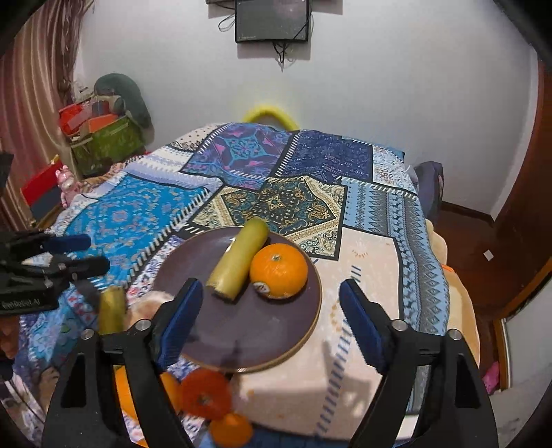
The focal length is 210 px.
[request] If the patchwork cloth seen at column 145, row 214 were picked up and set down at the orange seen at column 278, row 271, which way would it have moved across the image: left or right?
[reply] right
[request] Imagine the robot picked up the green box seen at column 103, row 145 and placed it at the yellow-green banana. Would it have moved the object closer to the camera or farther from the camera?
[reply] closer
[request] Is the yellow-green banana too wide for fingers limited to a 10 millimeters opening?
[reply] Yes
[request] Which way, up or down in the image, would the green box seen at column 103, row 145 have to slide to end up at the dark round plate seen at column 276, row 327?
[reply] down
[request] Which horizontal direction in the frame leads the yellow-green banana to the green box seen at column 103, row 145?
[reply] left
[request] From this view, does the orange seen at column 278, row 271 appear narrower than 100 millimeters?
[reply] Yes
